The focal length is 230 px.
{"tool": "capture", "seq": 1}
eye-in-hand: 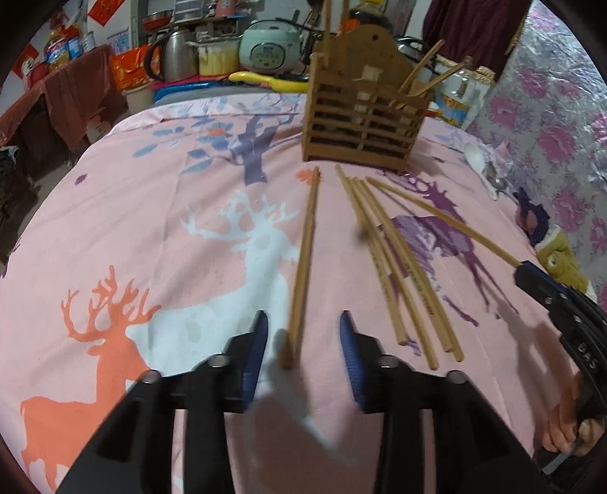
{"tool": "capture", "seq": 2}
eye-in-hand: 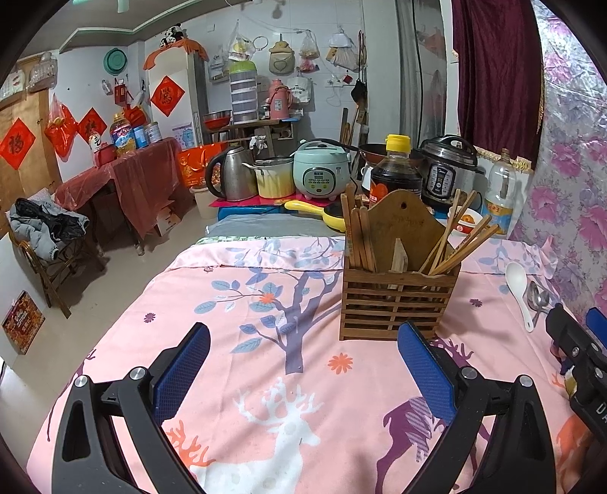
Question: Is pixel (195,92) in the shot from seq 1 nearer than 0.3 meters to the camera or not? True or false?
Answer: false

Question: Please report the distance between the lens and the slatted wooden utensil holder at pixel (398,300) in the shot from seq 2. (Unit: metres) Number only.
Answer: 0.270

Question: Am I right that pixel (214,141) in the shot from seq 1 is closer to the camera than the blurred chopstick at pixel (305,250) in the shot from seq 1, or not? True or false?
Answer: false

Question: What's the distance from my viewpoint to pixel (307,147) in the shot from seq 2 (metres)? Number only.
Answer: 0.816

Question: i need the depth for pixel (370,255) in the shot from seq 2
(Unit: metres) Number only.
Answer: 0.238

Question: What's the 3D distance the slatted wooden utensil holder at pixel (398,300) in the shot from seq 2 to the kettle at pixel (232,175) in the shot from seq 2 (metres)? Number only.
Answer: 0.821

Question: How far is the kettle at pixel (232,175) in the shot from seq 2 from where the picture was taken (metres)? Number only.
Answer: 0.867

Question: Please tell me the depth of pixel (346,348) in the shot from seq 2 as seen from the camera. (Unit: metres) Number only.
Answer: 0.300

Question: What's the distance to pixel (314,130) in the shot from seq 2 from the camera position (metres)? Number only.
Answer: 2.068

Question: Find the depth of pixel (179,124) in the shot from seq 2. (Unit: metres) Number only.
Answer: 1.750

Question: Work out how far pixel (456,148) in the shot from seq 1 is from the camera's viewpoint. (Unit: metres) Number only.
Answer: 0.440

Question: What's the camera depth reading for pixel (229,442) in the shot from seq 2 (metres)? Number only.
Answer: 0.183

